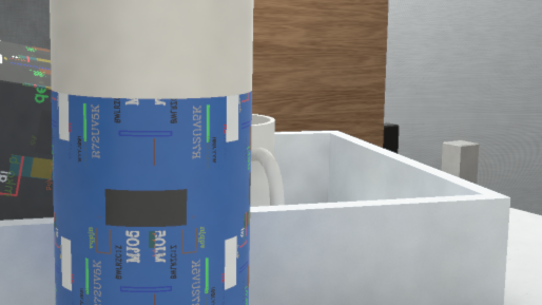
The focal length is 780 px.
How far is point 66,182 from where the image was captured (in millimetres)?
321

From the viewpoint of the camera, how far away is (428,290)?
498 mm

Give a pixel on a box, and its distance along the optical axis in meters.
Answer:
[12,137], 0.448 meters

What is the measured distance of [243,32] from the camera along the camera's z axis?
32.4cm

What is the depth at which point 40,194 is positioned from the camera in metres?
0.462

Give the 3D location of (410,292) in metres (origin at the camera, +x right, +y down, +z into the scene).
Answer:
(0.088, 0.088, 0.494)

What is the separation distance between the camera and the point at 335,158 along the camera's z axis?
2.490 ft

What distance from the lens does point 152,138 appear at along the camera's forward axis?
0.305 meters

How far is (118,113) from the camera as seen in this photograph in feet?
0.996

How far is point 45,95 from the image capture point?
1.471 feet

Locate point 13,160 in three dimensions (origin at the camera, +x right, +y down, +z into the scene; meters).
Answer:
(-0.150, 0.005, 0.452)

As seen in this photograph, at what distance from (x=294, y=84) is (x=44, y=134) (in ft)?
4.861
